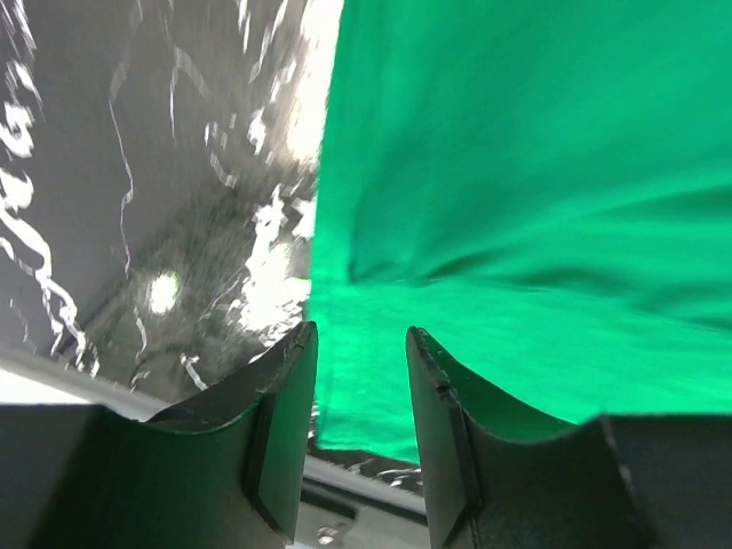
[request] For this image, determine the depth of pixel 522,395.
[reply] 21.8 centimeters
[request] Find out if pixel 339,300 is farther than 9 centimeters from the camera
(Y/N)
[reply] Y
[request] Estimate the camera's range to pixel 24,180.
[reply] 19.4 centimeters
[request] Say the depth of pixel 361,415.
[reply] 25.6 centimeters
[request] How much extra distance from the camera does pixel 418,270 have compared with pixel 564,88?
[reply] 4.8 centimeters
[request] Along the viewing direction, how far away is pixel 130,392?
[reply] 30.1 centimeters
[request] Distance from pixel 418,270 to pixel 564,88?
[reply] 7.8 centimeters
